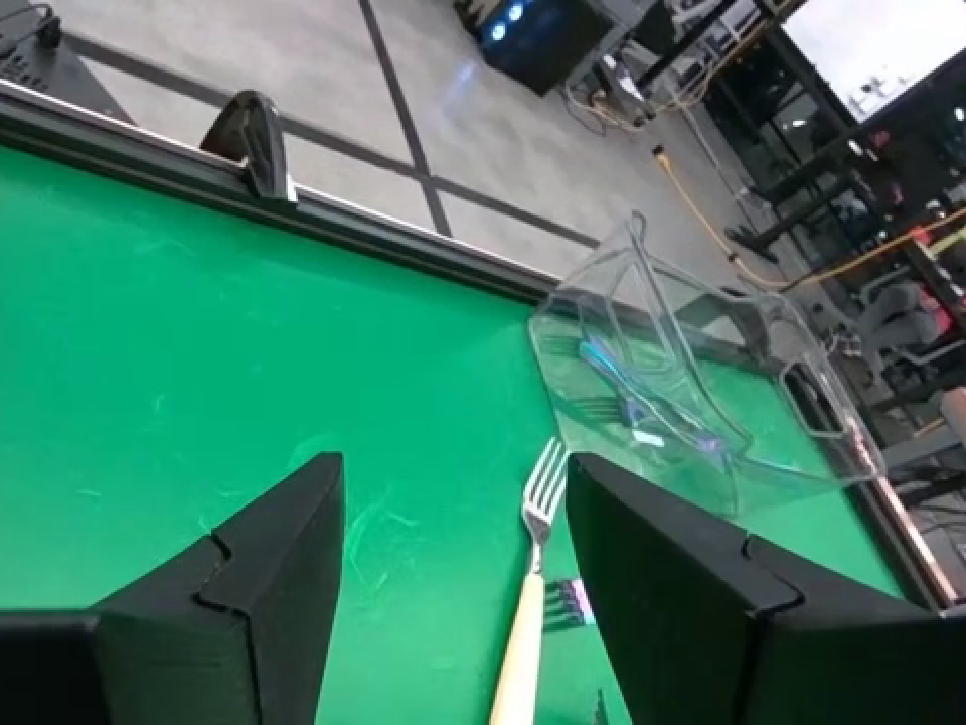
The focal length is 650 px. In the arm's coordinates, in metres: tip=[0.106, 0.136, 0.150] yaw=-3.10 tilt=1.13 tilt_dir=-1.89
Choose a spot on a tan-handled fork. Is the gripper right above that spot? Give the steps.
Tan-handled fork: at (544, 490)
Where the gripper would land: (140, 671)
Gap right in the image ~ 0.209 m
Gap up in the image ~ 0.127 m
Image right, in the arm's axes = (cos(yaw), sin(yaw)) = (cos(-3.10), sin(-3.10)) = (-0.999, -0.042)
Image up, in the arm's axes = (-sin(yaw), cos(yaw)) = (0.042, -0.999)
Move = gap right * image right + gap up * image up = 0.209 * (-0.999, -0.042) + 0.127 * (0.042, -0.999) = (-0.203, -0.136) m
Goal = tip + move = (0.106, 0.136) + (-0.203, -0.136) = (-0.097, 0.000) m
Length of the move = sqrt((-0.203)**2 + (-0.136)**2) = 0.244 m
Lined up (within 0.02 m)? 0.244 >= 0.02, so no
